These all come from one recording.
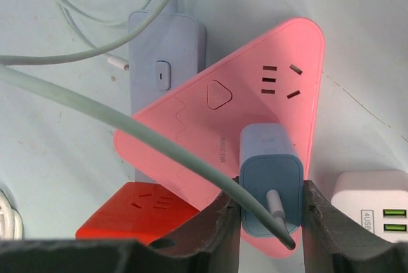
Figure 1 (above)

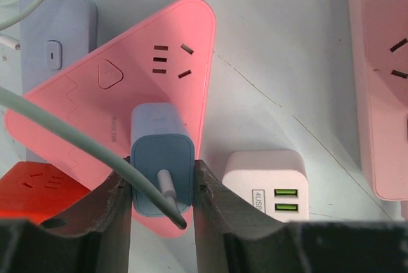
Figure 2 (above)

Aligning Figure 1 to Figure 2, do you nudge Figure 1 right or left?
Left.
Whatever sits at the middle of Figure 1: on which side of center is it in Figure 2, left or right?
Left.
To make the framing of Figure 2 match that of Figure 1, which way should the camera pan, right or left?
Left.
